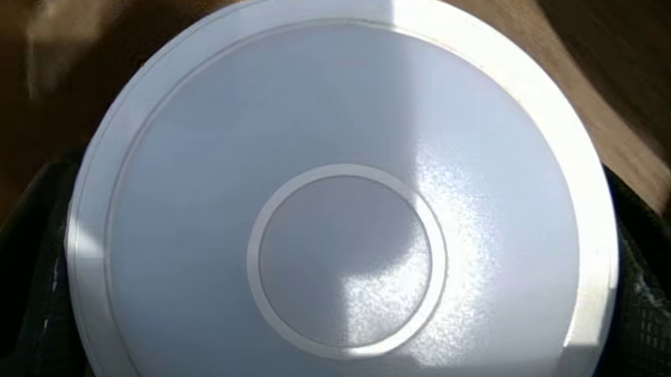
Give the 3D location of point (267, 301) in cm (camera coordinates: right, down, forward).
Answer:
(-0.8, 1.4, 7.8)

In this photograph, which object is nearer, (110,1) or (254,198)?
(254,198)

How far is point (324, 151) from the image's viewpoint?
79 mm

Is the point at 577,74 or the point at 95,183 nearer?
the point at 95,183

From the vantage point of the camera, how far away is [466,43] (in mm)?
83

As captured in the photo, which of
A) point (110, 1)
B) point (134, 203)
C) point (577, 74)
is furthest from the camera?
point (577, 74)

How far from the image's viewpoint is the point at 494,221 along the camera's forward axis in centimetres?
8.1

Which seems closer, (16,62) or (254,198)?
(254,198)

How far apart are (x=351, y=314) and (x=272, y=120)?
2.5 cm

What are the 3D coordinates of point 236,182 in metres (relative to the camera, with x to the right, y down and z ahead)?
(-0.012, -0.001, 0.078)

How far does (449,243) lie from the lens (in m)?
0.08

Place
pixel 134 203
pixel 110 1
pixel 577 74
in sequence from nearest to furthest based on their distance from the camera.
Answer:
pixel 134 203 → pixel 110 1 → pixel 577 74

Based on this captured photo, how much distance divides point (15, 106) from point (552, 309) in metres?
0.11

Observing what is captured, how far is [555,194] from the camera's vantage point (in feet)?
0.27

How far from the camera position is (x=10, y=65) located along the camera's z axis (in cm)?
13.1

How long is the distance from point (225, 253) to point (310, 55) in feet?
0.09

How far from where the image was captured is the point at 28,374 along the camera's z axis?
6.5 centimetres

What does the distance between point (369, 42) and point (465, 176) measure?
0.066 ft

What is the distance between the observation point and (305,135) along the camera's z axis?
0.259 ft

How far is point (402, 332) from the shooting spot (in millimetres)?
80

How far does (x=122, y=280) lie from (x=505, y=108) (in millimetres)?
52

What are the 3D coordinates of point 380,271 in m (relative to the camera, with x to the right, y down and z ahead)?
(0.005, 0.010, 0.079)

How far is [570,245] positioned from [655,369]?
0.64 inches
